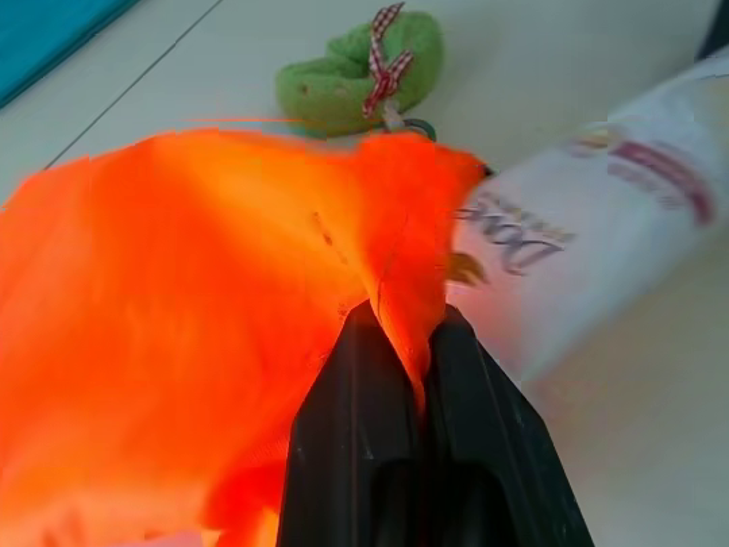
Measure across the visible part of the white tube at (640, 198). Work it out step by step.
Real span ≈ 4.4 cm
Edge pixels: (585, 129), (685, 254)
Span in the image = √((685 − 585)² + (254 − 129)²) = 160 px
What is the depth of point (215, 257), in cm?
13.0
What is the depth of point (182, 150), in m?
0.147
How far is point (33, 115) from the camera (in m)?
0.310
